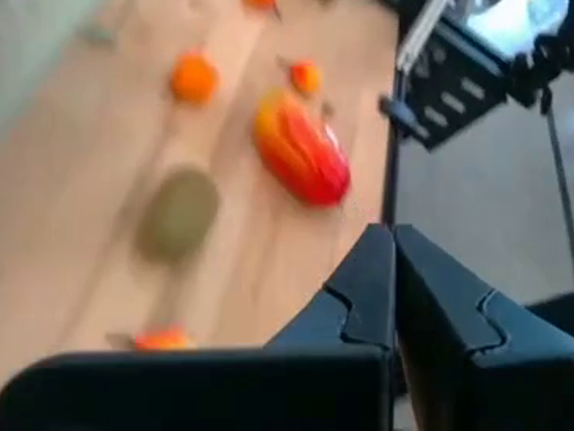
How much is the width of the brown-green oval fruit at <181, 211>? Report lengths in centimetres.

4.4 cm

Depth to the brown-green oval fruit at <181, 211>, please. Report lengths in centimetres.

35.2 cm

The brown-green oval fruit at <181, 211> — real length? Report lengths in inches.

2.7 in

